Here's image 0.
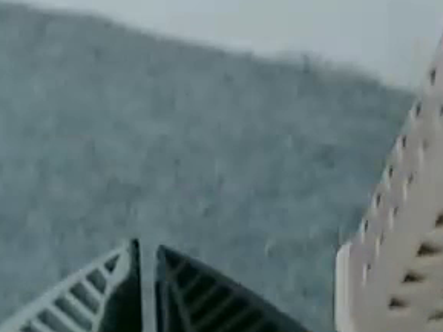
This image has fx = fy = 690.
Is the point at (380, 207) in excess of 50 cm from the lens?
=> no
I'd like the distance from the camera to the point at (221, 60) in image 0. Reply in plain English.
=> Estimated at 44.9 cm.
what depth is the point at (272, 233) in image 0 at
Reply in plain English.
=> 33.3 cm.
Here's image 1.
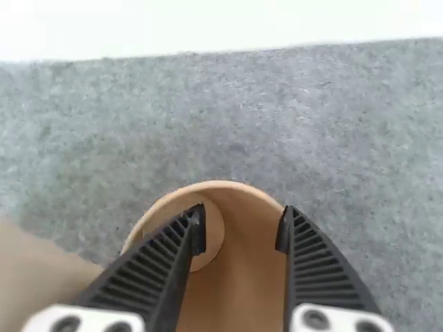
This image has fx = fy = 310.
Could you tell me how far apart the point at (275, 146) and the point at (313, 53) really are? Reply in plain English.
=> It's about 10.3 cm.
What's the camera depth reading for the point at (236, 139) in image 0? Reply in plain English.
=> 38.6 cm or so.
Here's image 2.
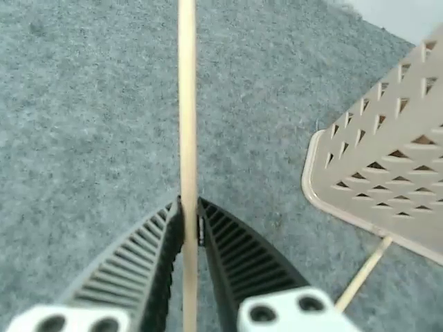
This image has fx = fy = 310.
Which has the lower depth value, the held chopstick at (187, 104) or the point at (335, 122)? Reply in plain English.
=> The closer one is the held chopstick at (187, 104).
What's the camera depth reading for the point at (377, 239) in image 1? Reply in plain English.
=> 20.8 cm, roughly.
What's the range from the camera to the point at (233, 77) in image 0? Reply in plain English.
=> About 43.7 cm from the camera.
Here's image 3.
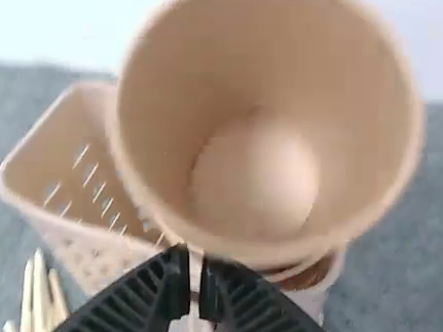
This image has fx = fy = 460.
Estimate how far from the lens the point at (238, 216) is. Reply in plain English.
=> That's 16.8 cm.
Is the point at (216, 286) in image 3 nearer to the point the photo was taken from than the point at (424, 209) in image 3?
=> yes
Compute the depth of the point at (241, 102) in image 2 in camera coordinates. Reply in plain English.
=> It's about 25.3 cm away.
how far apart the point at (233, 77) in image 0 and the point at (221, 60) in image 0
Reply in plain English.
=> They're about 1.9 cm apart.
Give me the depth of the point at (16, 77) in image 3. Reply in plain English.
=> Maybe 50.1 cm.
